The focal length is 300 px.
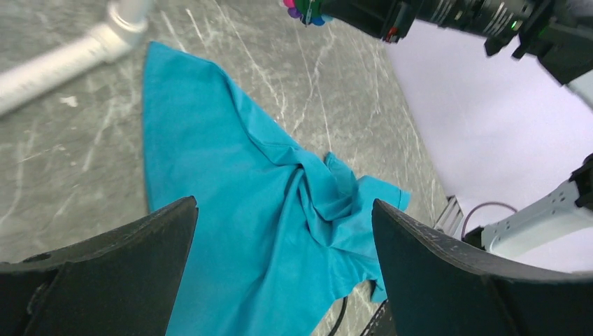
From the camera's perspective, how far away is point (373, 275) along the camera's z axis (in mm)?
498

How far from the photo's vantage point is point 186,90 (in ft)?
1.214

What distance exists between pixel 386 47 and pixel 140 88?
2.397 feet

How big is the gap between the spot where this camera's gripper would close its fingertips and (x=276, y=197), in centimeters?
24.8

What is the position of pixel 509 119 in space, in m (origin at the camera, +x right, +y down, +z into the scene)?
(0.547, -0.129, 0.764)

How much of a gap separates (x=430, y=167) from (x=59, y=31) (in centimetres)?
83.8

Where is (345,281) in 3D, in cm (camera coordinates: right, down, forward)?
(7.6, 17.1, 46.2)

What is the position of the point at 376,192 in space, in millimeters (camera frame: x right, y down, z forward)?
(112, 32, 417)

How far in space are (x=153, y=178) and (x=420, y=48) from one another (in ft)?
2.639

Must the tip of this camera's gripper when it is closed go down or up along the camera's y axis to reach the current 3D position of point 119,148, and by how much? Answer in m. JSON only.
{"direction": "up", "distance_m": 0.039}

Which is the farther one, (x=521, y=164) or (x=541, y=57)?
(x=521, y=164)

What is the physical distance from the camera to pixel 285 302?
376 mm

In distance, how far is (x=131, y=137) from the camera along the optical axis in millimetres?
316

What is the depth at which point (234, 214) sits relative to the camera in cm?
35.9

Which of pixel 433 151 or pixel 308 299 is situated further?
pixel 433 151

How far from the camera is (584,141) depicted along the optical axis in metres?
0.691

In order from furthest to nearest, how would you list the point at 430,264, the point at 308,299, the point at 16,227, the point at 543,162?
the point at 543,162 > the point at 308,299 > the point at 16,227 > the point at 430,264

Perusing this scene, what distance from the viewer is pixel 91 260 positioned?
7.4 centimetres

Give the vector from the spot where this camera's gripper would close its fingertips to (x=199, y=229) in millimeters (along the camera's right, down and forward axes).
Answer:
(-97, 47, 173)

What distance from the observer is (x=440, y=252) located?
8.3 centimetres

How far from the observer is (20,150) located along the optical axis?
25.1cm

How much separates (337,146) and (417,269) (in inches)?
18.81

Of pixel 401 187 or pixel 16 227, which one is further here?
pixel 401 187

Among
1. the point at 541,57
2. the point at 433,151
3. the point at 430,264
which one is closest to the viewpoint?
the point at 430,264

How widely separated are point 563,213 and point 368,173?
1.009 ft

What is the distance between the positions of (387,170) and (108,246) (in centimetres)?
64.1

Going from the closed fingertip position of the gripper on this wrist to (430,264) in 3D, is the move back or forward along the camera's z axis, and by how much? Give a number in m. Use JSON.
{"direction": "back", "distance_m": 0.065}
